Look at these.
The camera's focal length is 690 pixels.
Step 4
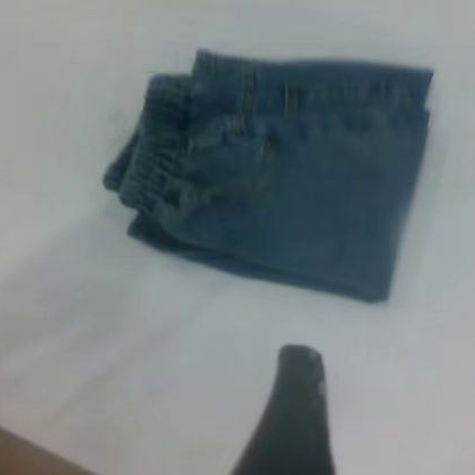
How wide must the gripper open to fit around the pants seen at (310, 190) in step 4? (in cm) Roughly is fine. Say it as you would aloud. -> Twenty-seven centimetres
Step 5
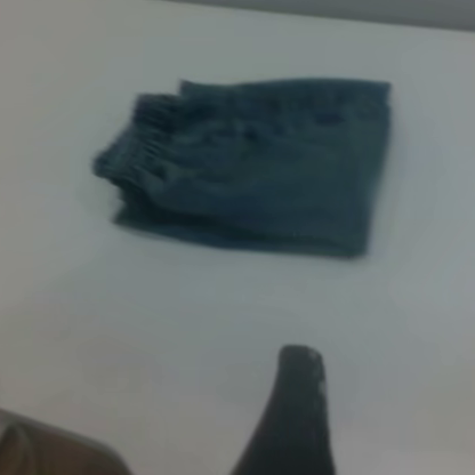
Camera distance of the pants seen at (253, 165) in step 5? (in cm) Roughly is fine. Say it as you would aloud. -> Sixty-seven centimetres
